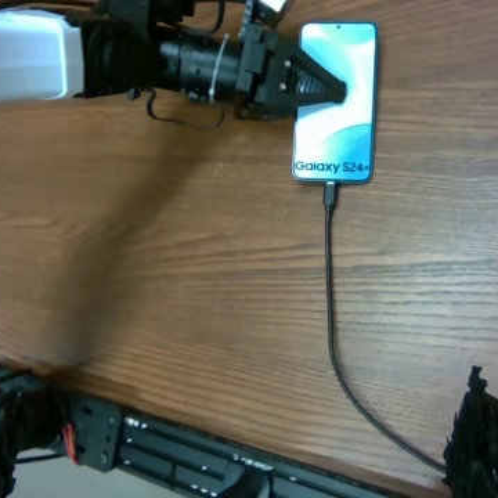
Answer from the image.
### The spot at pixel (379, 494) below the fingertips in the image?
yes

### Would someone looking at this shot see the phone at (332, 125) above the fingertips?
yes

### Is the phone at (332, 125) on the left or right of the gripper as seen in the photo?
right

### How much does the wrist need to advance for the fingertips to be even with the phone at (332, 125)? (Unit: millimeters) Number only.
376

